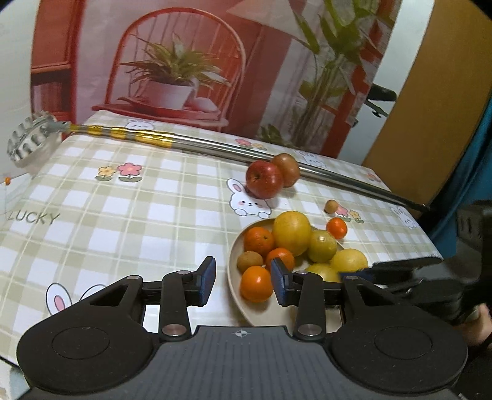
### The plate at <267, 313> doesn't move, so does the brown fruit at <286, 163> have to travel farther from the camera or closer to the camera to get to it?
closer

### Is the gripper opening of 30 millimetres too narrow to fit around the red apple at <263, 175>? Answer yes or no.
yes

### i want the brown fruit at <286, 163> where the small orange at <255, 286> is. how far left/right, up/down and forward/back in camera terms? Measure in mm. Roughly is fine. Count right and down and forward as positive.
-66, +159, -186

